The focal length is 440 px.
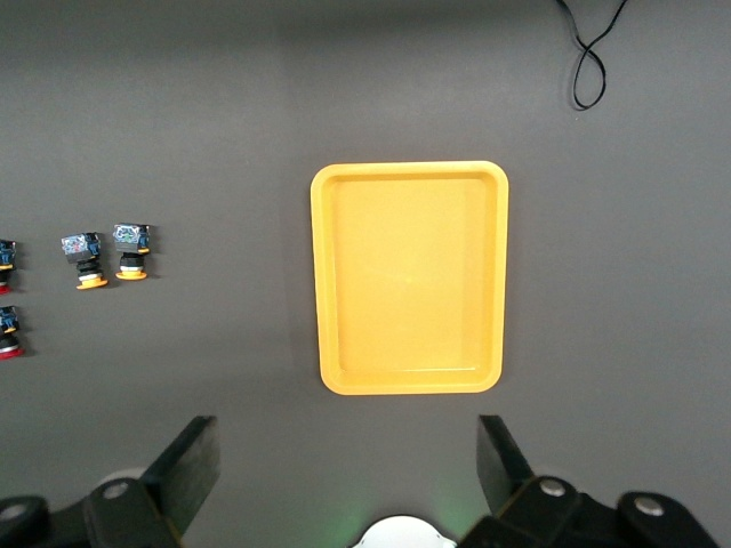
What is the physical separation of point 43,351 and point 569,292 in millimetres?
811

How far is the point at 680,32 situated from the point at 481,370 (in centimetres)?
52.2

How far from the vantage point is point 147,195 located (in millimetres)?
631

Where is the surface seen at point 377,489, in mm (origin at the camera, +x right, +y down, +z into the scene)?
(15, 352, 725)

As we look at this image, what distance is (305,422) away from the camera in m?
0.702

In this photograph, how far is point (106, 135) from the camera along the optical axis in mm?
614

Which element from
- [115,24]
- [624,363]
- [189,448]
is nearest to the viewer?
[189,448]

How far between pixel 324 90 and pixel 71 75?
348 mm

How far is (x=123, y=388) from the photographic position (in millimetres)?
697

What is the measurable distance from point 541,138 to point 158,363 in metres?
0.657

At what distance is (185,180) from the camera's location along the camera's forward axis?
62.5cm

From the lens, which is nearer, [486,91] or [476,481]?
[486,91]

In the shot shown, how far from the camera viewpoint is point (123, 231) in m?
0.618

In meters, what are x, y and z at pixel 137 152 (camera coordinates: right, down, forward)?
(-0.325, -0.174, 0.618)

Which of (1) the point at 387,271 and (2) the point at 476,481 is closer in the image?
(1) the point at 387,271

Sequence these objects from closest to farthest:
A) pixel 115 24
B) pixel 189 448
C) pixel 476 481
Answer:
pixel 189 448 → pixel 115 24 → pixel 476 481

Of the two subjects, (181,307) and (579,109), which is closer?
(579,109)

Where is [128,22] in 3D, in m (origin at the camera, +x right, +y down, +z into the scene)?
(-0.319, -0.337, 0.581)

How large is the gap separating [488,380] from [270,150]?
45.6cm

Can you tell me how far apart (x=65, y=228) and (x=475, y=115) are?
0.611 meters

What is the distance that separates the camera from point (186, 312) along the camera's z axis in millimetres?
667

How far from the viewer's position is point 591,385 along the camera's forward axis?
0.678 meters

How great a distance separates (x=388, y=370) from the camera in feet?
2.224
